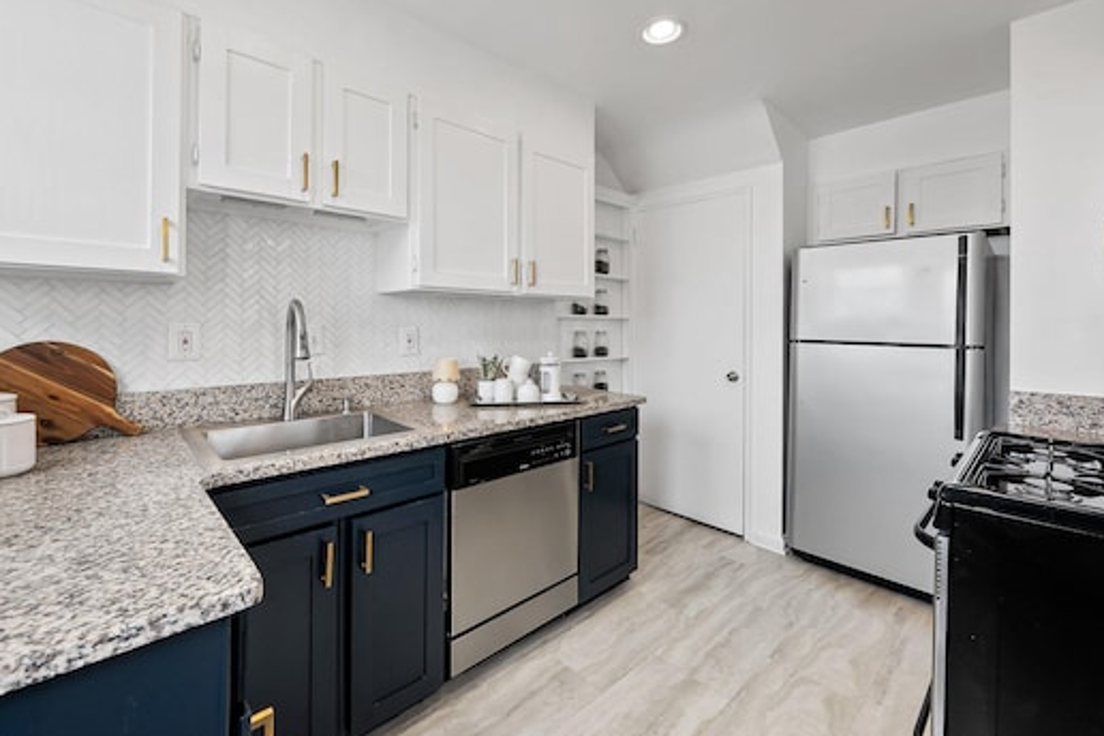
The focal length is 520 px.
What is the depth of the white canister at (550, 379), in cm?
236.5
